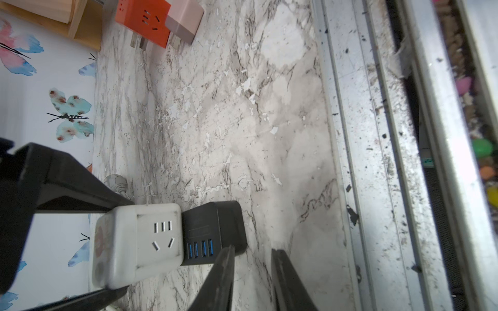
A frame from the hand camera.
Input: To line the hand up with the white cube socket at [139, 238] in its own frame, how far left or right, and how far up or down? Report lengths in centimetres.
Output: left: 9.2 centimetres; down: 3.1 centimetres
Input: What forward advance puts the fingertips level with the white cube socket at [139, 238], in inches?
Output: approx. 1.5 inches
